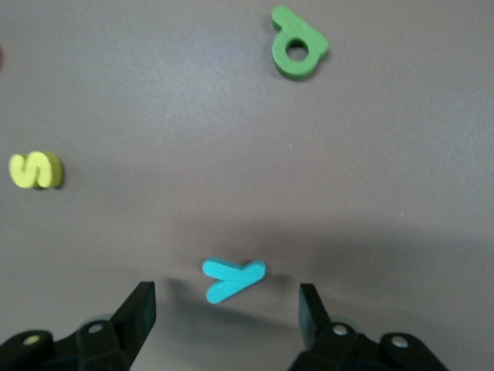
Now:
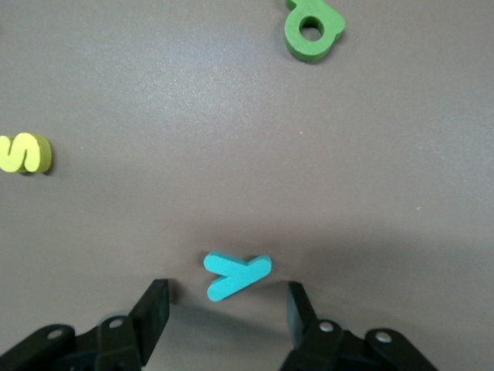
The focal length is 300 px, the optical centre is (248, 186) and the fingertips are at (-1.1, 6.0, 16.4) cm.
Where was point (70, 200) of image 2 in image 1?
[79, 212]
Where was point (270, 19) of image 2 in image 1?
[259, 41]
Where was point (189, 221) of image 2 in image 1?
[188, 230]
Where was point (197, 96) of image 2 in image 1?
[193, 113]
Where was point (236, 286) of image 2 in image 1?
[233, 289]
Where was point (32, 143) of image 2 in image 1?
[44, 161]
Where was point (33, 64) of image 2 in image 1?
[42, 88]
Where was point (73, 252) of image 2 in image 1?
[81, 258]
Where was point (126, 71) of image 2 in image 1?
[127, 92]
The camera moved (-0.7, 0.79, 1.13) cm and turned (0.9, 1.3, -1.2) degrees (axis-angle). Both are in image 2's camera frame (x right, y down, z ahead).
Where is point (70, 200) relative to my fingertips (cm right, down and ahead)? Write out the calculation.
Same point in image 1: (79, 212)
Lens distortion: small
Without the rotation = (79, 212) rotated by (-0.9, -1.3, 1.2) degrees = (69, 213)
Parallax in y = 213 - 200 = 13 px
Pixels from centre = 213 - 186 = 27 px
Depth = (focal length * move down - pixels from centre * move ahead) / parallax = (300 * 0.79 - 27 * 1.13) / 13 = (237 - 30.51) / 13 = 206.49 / 13 = 15.9 cm
Right of the camera = (x - centre x) * depth / focal length = (70 - 248) * 15.9 / 300 = -9.4 cm
Down from the camera = (y - centre y) * depth / focal length = (200 - 186) * 15.9 / 300 = 0.7 cm
From the fingertips = (right, down, depth) - fingertips = (-9.4, 0.7, 15.9) - (-1.1, 6.0, 16.4) = (-8.3, -5.3, -0.5) cm
Between the fingers? no
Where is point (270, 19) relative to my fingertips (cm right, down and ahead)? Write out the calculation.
Same point in image 1: (259, 41)
Lens distortion: small
Without the rotation = (259, 41) rotated by (-0.9, -1.3, 1.2) degrees = (255, 47)
Parallax in y = 47 - 19 = 28 px
Pixels from centre = 47 - 186 = -139 px
Depth = (focal length * move down - pixels from centre * move ahead) / parallax = (300 * 0.79 - (-139) * 1.13) / 28 = (237 - (-157.07)) / 28 = 394.07 / 28 = 14.1 cm
Right of the camera = (x - centre x) * depth / focal length = (270 - 248) * 14.1 / 300 = 1.0 cm
Down from the camera = (y - centre y) * depth / focal length = (19 - 186) * 14.1 / 300 = -7.8 cm
From the fingertips = (right, down, depth) - fingertips = (1.0, -7.8, 14.1) - (-1.1, 6.0, 16.4) = (2.1, -13.8, -2.3) cm
Between the fingers? no
